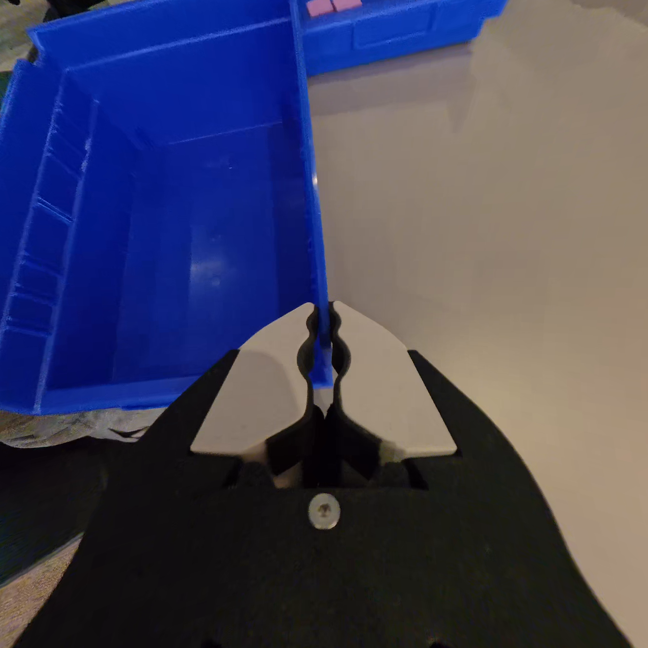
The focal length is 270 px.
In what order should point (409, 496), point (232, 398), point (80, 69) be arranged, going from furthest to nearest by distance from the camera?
point (80, 69), point (232, 398), point (409, 496)

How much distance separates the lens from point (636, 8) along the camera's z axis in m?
0.28

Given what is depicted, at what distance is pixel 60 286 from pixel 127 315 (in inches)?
1.95

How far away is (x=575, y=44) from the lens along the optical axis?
272 millimetres

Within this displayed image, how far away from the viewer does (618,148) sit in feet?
0.78

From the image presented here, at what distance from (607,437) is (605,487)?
0.03 m

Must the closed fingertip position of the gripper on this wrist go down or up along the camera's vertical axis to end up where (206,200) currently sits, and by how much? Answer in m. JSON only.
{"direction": "up", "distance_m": 0.115}

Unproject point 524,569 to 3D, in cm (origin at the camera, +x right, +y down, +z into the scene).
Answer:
(3.2, 3.9, 4.3)

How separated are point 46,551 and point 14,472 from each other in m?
0.07

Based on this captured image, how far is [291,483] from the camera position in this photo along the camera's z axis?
19.0 cm

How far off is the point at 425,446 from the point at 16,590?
1.64 meters

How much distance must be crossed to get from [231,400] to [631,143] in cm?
37.8

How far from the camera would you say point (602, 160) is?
0.771 ft

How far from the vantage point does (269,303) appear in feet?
0.76

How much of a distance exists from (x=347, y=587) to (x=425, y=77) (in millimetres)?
399

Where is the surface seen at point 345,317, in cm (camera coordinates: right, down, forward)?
(0.9, -0.3, 11.3)

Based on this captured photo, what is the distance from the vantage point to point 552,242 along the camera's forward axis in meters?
0.22

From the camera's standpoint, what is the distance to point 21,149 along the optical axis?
0.631 feet

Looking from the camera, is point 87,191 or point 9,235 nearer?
point 9,235

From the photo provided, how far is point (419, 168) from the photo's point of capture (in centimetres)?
25.6

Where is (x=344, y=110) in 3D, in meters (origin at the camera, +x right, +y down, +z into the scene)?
(0.022, -0.225, 0.287)

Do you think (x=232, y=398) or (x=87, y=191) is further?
(x=87, y=191)

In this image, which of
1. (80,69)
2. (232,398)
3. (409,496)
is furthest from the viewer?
(80,69)

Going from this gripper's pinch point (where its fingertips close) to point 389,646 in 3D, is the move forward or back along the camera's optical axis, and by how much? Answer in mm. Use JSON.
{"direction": "back", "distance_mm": 108}

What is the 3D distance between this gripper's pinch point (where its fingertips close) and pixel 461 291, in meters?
0.14

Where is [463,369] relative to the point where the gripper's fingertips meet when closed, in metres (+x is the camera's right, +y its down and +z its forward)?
(0.105, 0.043, 0.059)

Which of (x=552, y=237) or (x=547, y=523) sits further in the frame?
(x=552, y=237)
